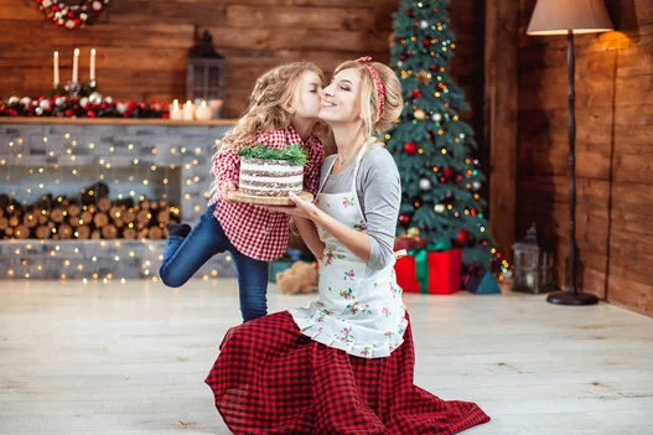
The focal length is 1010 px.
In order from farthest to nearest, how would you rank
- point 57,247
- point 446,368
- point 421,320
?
point 57,247 > point 421,320 > point 446,368

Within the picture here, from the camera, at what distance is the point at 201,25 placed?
692 cm

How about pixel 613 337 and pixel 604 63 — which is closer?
pixel 613 337

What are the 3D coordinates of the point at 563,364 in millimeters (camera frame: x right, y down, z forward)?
(1023, 637, 4370)

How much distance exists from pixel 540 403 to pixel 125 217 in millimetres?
3552

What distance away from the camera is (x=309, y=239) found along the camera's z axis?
343 centimetres

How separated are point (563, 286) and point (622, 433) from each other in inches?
116

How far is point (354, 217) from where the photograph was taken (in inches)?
130

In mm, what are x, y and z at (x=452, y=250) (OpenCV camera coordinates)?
(774, 205, 6183)

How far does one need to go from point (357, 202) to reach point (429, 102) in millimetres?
3147

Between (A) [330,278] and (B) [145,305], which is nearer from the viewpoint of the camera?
(A) [330,278]

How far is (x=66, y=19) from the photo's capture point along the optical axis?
6.64 metres

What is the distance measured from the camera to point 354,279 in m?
3.29

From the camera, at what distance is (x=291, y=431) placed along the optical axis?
3238 mm

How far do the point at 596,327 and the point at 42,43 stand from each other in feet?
13.2

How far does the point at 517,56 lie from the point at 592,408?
372 cm

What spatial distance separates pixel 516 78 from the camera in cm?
693

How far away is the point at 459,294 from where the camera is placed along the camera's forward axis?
20.1ft

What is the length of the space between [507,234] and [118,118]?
2.75m

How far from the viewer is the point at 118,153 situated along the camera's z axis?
646cm

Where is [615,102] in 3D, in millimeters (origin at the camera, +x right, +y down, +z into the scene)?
(1631, -651, 5716)

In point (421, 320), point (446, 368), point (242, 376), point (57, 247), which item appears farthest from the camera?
point (57, 247)
